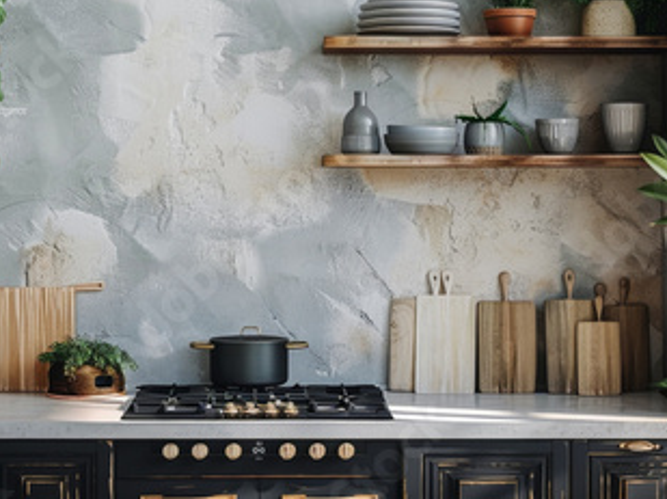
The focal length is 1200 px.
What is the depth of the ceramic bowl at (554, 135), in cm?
415.2
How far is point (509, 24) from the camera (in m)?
4.141
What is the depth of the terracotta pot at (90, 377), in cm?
407.8
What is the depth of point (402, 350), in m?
4.297
